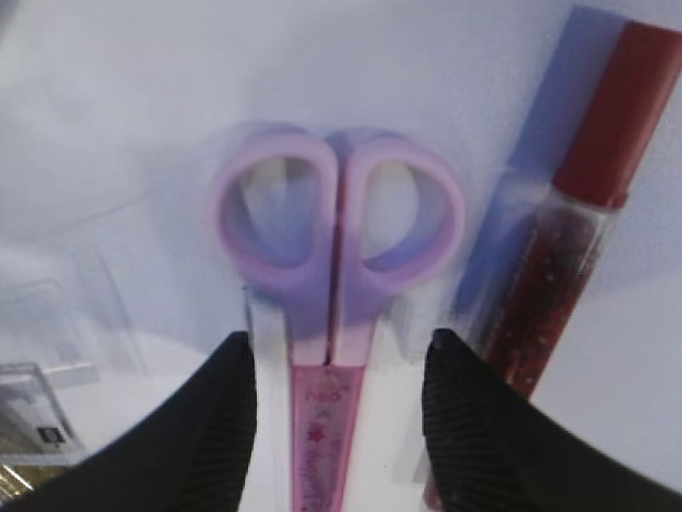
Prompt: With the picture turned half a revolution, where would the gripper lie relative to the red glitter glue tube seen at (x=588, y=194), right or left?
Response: right

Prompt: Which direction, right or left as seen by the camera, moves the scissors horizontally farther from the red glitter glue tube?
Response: left

